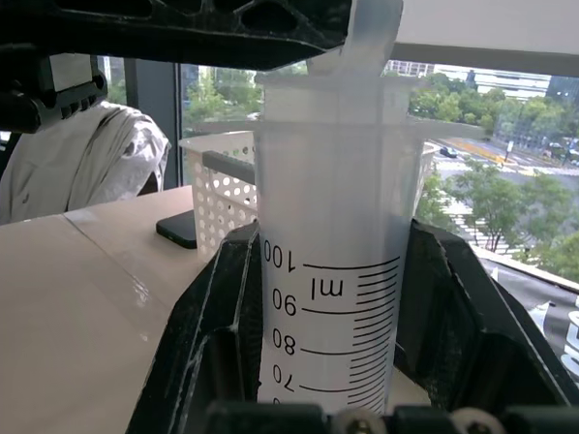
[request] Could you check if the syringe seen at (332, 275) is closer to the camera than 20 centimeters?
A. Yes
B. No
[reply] A.
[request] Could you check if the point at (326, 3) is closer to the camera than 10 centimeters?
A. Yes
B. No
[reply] A.
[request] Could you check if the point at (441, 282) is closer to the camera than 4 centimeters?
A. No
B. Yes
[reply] A.
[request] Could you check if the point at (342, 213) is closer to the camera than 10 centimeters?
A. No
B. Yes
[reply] B.
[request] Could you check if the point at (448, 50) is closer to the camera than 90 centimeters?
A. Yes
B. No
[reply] A.
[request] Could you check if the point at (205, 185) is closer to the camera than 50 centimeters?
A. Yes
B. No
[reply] A.
